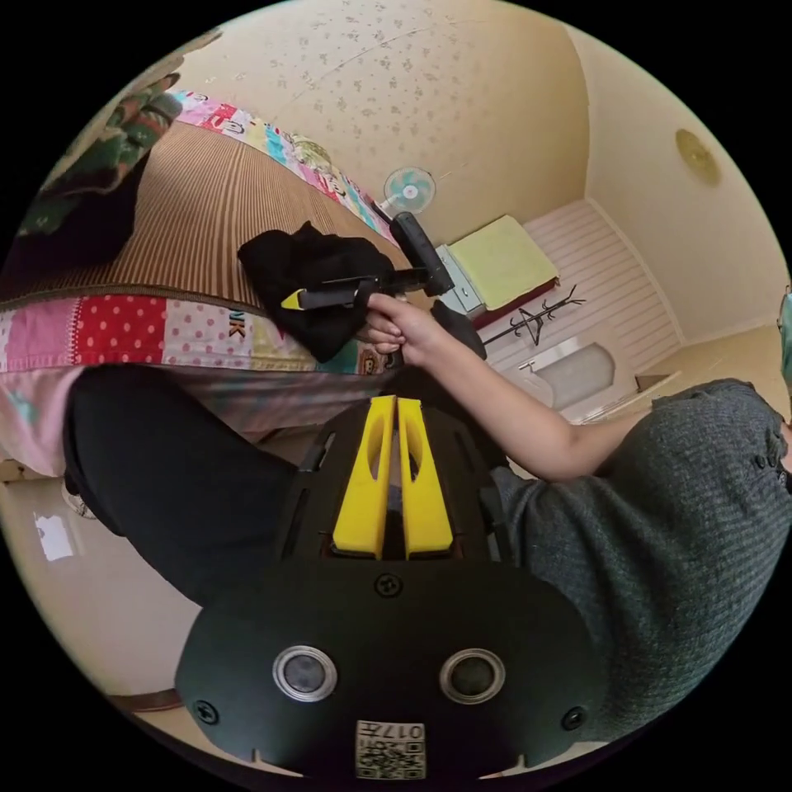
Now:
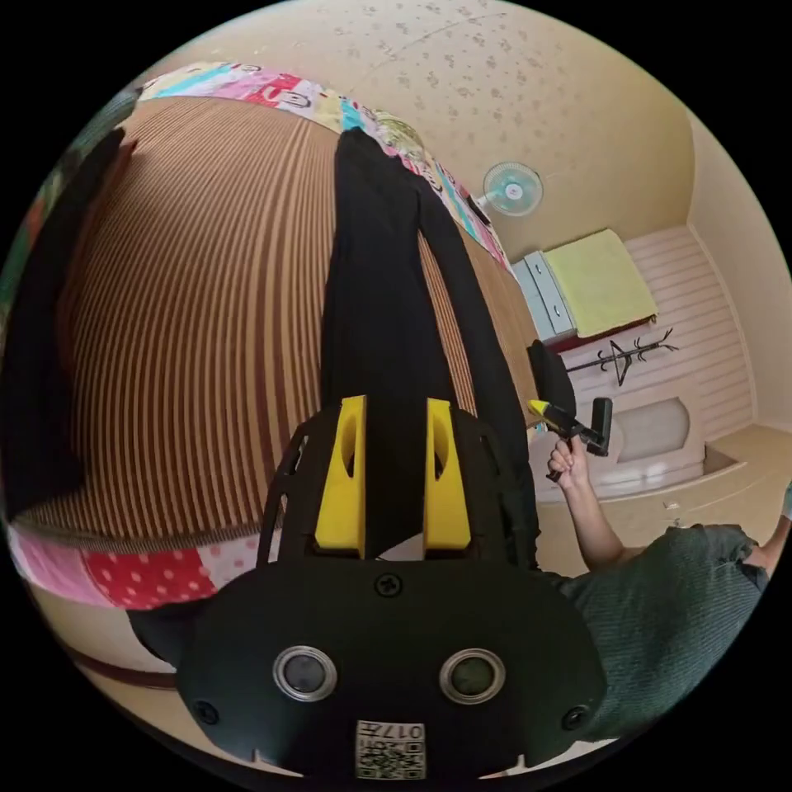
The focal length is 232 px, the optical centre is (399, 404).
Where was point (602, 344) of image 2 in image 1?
[513, 313]
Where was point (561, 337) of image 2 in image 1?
[473, 314]
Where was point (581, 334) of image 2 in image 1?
[490, 307]
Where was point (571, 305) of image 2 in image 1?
[477, 285]
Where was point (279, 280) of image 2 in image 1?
[234, 224]
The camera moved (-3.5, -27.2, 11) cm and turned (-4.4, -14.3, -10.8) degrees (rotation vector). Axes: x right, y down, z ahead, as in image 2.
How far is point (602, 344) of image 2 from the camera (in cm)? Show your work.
Match in image 1: (513, 313)
Lens distortion: too large to triangulate
Depth ≈ 179.7 cm
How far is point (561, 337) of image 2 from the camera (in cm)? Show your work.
Match in image 1: (473, 314)
Lens distortion: too large to triangulate
Depth ≈ 180.3 cm
